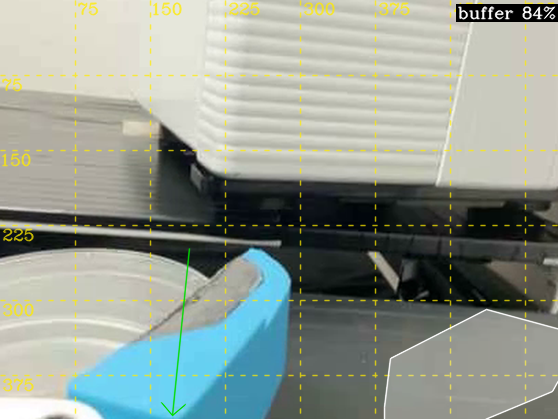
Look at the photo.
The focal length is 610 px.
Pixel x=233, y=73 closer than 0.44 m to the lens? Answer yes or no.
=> Yes.
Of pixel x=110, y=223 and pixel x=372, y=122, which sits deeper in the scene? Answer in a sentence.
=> It would be pixel x=110, y=223.
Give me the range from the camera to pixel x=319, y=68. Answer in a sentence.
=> It's roughly 0.282 m from the lens.
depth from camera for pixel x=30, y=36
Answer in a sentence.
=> It's about 0.885 m away.
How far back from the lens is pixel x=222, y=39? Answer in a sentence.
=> That's 0.271 m.
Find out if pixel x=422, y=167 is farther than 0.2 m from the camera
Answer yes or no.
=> Yes.
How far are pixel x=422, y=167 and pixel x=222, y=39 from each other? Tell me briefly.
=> 0.120 m or so.
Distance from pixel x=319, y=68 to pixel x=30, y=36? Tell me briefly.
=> Around 0.737 m, point to point.
